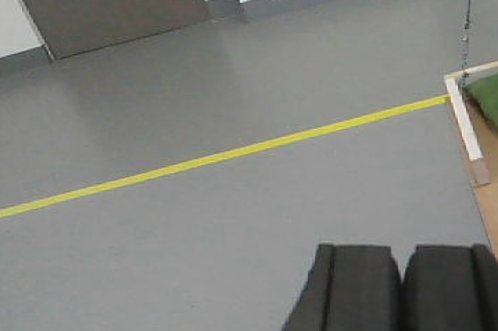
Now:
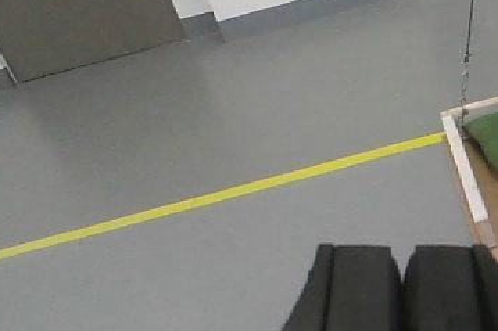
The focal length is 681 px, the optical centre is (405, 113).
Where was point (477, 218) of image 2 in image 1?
[473, 157]
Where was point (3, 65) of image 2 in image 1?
[41, 43]
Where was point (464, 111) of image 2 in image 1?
[465, 74]
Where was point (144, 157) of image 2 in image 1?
[177, 120]
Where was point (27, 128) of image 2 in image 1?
[66, 98]
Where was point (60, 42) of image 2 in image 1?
[94, 22]
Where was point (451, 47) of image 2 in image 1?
[457, 24]
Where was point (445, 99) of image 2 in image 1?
[451, 66]
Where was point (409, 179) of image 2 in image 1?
[416, 133]
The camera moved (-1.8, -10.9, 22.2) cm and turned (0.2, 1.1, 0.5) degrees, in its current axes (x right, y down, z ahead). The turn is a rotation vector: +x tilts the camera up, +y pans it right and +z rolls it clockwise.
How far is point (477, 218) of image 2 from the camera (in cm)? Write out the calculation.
In image 1: (473, 157)
Lens distortion: small
With the camera's turn undone = (473, 157) rotated by (-0.2, -1.1, -0.5) degrees = (460, 159)
Parallax in y = 159 − 218 = -59 px
Pixels from centre = 159 − 113 = 46 px
Depth = (focal length × move down − pixels from centre × move ahead) ÷ parallax = (681 × (-10.9) − 46 × 22.2) ÷ (-59) = (-7422.9 − 1021.2) ÷ (-59) = -8444.1 ÷ (-59) = 143.1 cm
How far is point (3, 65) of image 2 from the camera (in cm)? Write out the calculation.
In image 1: (41, 43)
Lens distortion: small
With the camera's turn undone = (41, 43) rotated by (-0.2, -1.1, -0.5) degrees = (24, 48)
Parallax in x = 24 − 3 = 21 px
Pixels from centre = 24 − 405 = -381 px
Depth = (focal length × move right − pixels from centre × move ahead) ÷ parallax = (681 × (-1.8) − (-381) × 22.2) ÷ 21 = (-1225.8 − (-8458.2)) ÷ 21 = 7232.4 ÷ 21 = 344.4 cm
